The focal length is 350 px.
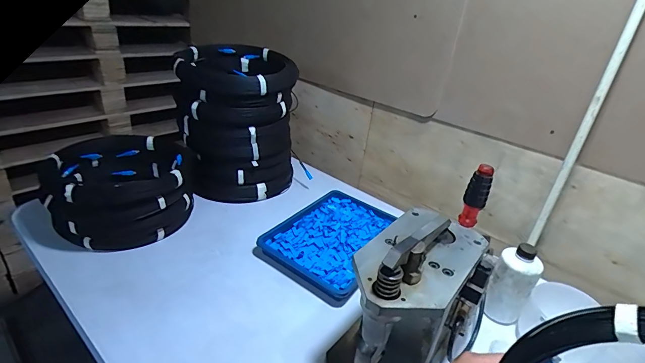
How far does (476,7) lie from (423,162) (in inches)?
16.12

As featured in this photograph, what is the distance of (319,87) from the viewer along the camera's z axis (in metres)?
1.186

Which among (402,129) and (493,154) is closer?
(493,154)

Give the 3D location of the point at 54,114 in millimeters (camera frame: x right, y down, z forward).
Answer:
(-941, -237, 1246)

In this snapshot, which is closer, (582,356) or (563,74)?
(582,356)

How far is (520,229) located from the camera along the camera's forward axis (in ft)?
3.050

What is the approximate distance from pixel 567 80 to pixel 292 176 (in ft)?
2.335

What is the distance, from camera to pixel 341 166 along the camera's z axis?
127.4 centimetres

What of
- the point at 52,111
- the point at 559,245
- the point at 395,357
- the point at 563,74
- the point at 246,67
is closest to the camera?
the point at 395,357

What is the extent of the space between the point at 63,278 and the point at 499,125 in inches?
38.55

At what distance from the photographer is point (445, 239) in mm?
545

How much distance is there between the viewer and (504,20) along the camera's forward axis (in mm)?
854

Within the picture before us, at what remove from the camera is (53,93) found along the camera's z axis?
1.204 m

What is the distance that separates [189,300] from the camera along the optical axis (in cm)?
65.0

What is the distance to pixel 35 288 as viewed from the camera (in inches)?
53.17

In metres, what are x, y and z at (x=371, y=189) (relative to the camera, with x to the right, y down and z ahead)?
(0.165, 0.027, 1.201)

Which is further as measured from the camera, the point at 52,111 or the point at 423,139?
the point at 52,111

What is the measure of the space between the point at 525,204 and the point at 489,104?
27.3 cm

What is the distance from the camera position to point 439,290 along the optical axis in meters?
0.448

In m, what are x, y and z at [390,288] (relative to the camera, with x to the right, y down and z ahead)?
(0.081, 0.128, 0.424)

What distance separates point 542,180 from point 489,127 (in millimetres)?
180

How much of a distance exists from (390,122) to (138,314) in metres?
0.795

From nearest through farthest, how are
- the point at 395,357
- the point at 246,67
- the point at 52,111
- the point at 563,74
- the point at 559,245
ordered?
the point at 395,357 < the point at 563,74 < the point at 559,245 < the point at 246,67 < the point at 52,111
